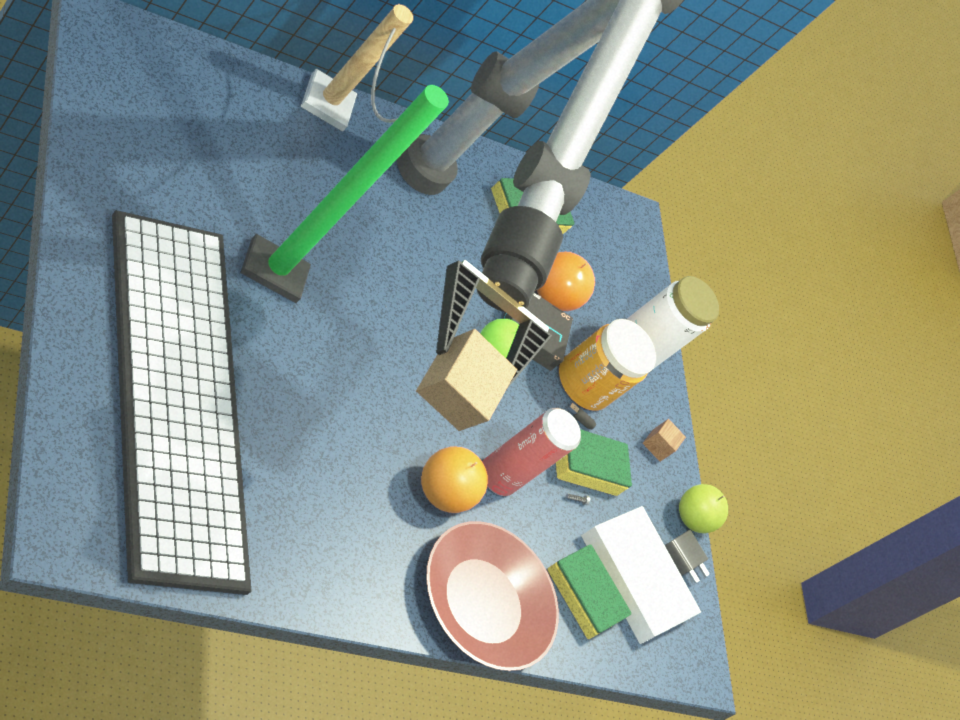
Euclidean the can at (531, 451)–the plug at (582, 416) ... 0.2m
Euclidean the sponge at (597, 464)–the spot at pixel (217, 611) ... 0.6m
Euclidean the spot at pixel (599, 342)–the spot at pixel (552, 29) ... 0.4m
